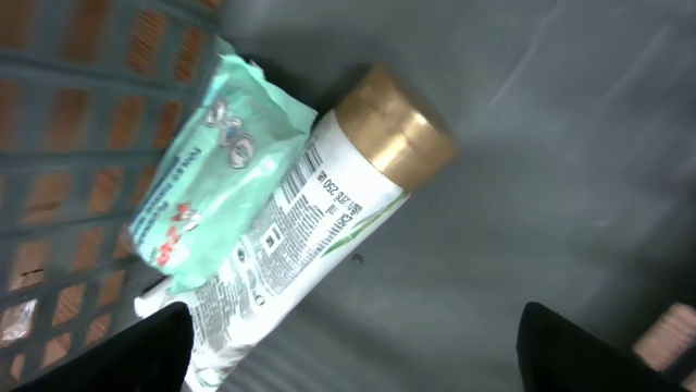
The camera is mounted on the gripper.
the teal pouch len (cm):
10.3
